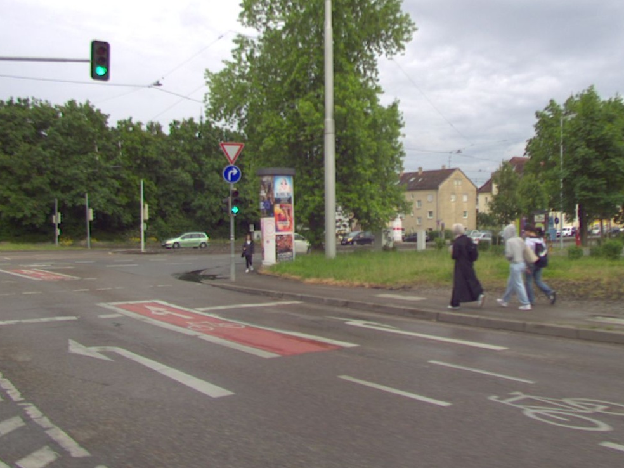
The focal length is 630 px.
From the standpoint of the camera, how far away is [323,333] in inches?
417

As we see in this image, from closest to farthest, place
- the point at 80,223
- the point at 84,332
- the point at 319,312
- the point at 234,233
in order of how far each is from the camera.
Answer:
the point at 84,332
the point at 319,312
the point at 80,223
the point at 234,233

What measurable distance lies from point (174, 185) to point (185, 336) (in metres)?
57.9

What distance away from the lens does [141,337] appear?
1035 centimetres

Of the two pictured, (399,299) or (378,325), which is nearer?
(378,325)

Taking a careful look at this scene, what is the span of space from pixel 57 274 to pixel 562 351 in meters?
22.2

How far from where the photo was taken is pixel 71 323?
40.1ft

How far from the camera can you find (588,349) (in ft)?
28.3

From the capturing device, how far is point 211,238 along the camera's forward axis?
230 ft

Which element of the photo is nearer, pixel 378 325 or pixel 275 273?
pixel 378 325

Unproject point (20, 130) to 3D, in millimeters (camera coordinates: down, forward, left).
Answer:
(-8986, 57710, 25990)

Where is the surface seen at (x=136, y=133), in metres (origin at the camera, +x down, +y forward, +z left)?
(-9.72, 64.01, 17.52)

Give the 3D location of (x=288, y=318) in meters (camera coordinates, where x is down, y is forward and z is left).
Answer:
(1.66, 12.86, 0.48)

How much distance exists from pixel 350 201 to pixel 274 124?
4848 millimetres

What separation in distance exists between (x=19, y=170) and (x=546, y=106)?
43.8m

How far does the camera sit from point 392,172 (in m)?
32.4

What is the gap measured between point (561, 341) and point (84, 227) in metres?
57.9

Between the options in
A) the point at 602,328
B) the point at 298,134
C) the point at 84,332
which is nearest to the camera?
the point at 602,328

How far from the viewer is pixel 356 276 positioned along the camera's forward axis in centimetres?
1897

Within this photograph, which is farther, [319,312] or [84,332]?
[319,312]

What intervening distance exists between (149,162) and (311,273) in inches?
1876

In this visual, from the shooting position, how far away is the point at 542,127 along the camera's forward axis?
178ft

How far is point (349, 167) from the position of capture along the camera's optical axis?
2822cm
